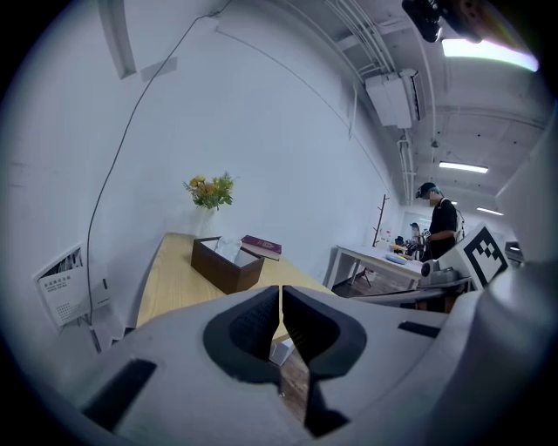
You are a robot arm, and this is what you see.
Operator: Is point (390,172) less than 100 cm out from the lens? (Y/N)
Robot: N.
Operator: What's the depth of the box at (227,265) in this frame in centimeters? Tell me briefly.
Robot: About 31.8 cm from the camera.
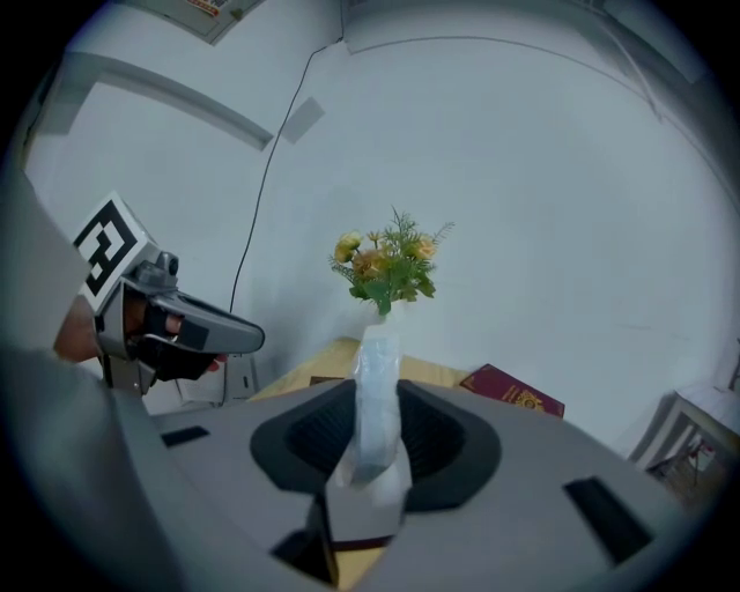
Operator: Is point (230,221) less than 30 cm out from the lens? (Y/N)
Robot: N.
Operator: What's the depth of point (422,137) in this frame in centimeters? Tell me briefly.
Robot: About 41.5 cm from the camera.
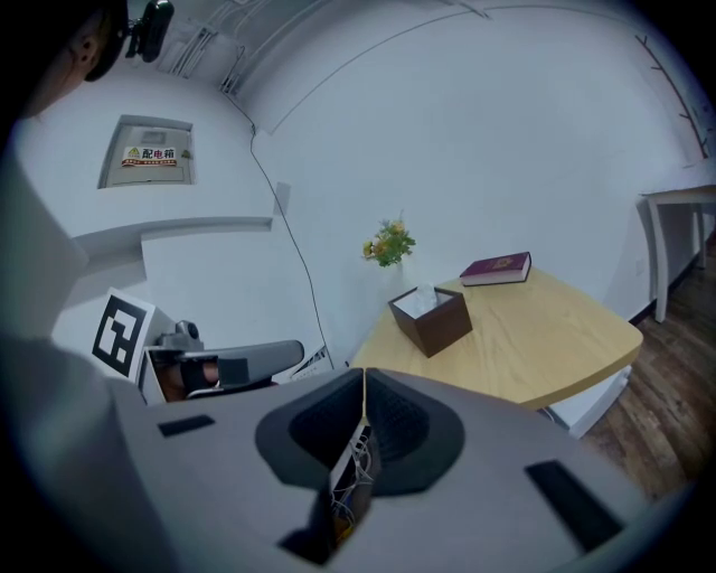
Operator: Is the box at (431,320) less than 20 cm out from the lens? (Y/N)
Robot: N.
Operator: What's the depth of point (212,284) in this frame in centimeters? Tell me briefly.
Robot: About 62.1 cm from the camera.
